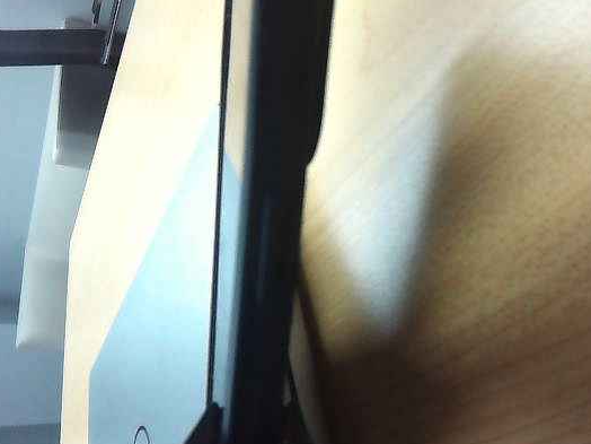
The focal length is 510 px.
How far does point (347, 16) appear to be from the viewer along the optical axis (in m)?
0.162

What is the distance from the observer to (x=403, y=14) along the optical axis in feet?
0.457

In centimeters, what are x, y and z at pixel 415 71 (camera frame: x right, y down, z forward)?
(3.1, -3.9, 13.4)

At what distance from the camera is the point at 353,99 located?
0.156 metres

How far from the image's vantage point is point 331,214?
162 millimetres

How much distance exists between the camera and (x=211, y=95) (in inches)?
10.23

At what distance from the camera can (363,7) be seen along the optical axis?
15.4 cm

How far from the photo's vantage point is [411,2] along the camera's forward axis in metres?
0.137

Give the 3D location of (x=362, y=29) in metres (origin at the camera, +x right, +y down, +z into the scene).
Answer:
(0.020, -0.057, 0.154)

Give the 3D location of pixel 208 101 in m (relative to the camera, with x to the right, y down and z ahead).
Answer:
(-0.045, -0.062, 0.265)

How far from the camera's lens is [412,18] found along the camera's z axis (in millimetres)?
136

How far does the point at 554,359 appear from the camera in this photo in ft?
0.317
